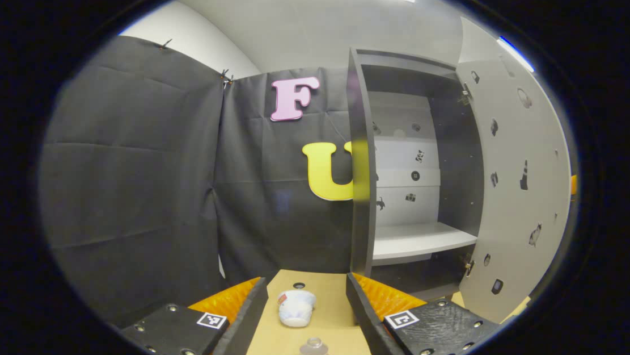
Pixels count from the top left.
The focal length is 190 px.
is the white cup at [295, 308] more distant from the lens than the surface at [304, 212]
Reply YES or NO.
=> NO
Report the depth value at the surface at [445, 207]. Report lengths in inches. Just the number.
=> 23.1
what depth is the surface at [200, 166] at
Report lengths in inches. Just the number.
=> 32.4
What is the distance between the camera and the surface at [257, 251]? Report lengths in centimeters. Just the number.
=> 89.5
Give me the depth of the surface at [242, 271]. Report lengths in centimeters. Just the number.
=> 88.6
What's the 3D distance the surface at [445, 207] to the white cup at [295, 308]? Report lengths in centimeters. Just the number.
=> 70.3
